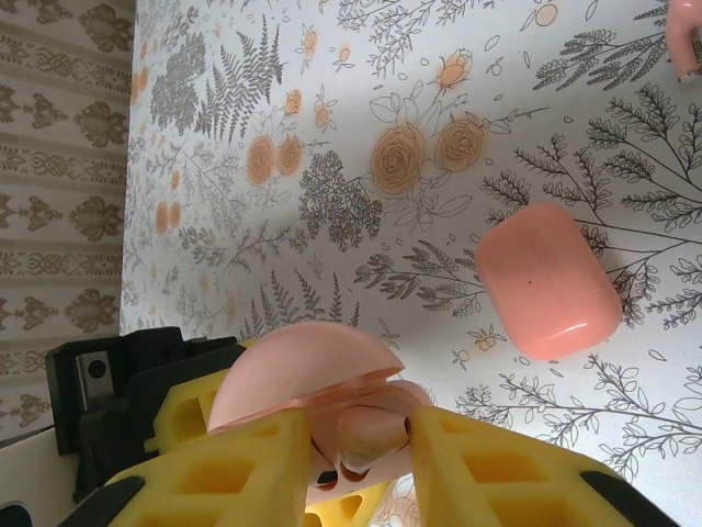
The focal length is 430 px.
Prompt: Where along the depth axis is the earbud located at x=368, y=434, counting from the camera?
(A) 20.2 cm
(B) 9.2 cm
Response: (B)

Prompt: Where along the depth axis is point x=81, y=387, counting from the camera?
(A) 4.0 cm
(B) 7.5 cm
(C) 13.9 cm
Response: (C)

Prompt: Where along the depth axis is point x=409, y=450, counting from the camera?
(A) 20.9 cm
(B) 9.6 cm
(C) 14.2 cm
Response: (B)

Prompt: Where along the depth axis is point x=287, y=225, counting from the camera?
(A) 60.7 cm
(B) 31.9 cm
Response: (B)

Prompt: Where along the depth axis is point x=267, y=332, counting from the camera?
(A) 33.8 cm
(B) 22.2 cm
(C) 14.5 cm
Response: (A)

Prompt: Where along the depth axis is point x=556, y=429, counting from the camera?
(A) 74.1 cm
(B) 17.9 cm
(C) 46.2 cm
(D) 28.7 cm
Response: (B)

